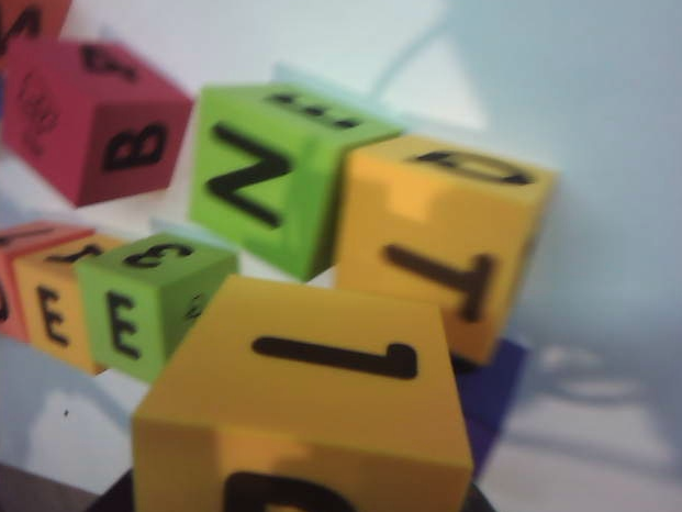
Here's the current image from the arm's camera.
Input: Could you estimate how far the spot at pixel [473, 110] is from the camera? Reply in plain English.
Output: I'd say 6.6in.
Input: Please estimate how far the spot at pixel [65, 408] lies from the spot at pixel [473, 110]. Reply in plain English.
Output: About 14.1in, straight-line.
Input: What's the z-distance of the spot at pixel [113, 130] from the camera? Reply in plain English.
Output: I'd estimate 7.8in.
